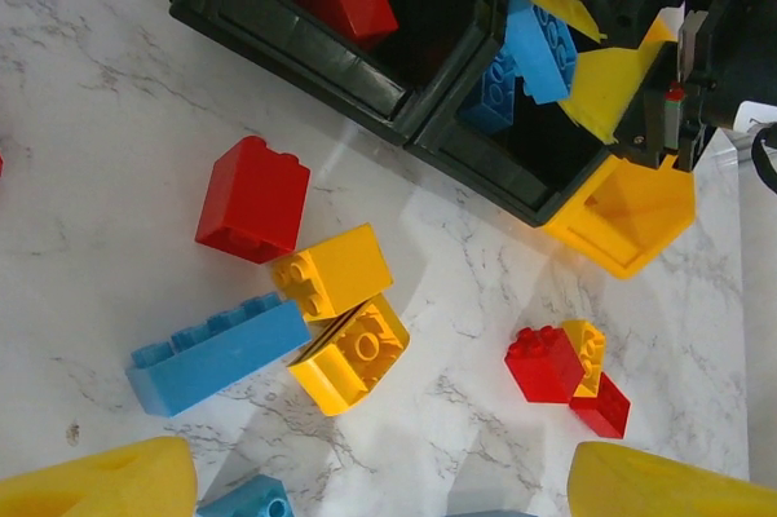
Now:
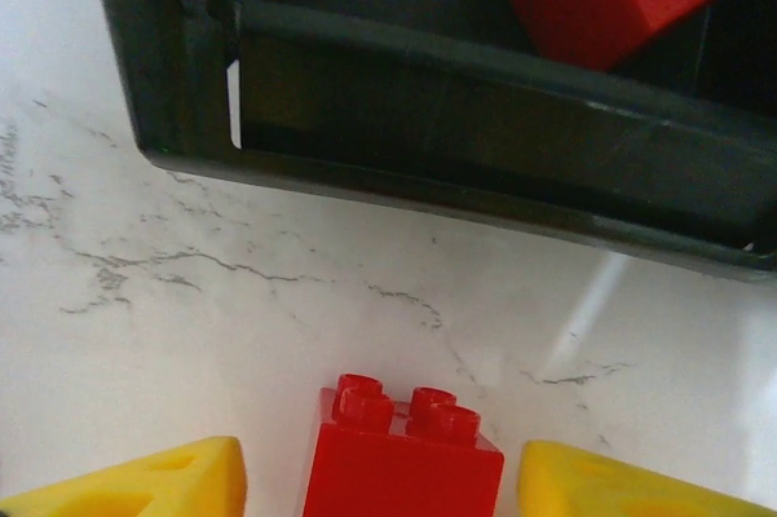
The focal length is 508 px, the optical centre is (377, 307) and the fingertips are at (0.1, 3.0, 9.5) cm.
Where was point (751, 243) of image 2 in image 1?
[388, 118]
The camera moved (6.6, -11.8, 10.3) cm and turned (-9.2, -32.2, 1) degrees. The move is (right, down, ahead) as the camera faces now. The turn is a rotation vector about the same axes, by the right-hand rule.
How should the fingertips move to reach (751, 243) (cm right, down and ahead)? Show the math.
Match in image 1: (388, 118)
Lens distortion: small
Corrected for the turn = (388, 118) rotated by (9.2, 32.2, -1) degrees = (724, -39)
Disparity in y = -39 - 243 = -282 px
Pixels from centre = -39 - 307 = -346 px
Depth = (focal length × move down - pixels from centre × move ahead) / disparity = (508 × (-11.8) - (-346) × 10.3) / (-282) = (-5994.4 - (-3563.8)) / (-282) = -2430.6 / (-282) = 8.6 cm
Right of the camera = (x - centre x) × depth / focal length = (751 - 377) × 8.6 / 508 = 6.3 cm
Down from the camera = (y - centre y) × depth / focal length = (243 - 307) × 8.6 / 508 = -1.1 cm
From the fingertips = (right, down, depth) - fingertips = (6.3, -1.1, 8.6) - (0.1, 3.0, 9.5) = (6.2, -4.1, -0.9) cm
Between the fingers? no
